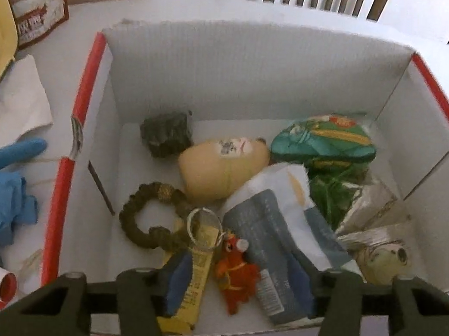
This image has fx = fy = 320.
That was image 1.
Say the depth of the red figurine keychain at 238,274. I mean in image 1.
approx. 215 mm
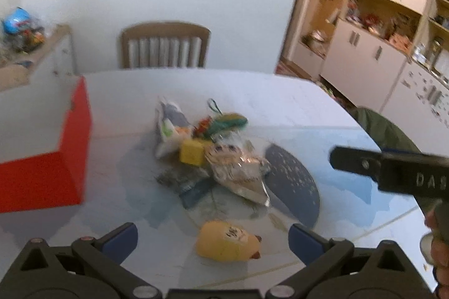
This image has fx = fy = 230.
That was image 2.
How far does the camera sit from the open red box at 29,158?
approx. 210 mm
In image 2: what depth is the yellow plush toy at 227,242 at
approx. 253 mm
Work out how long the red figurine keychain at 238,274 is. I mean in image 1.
approx. 48 mm
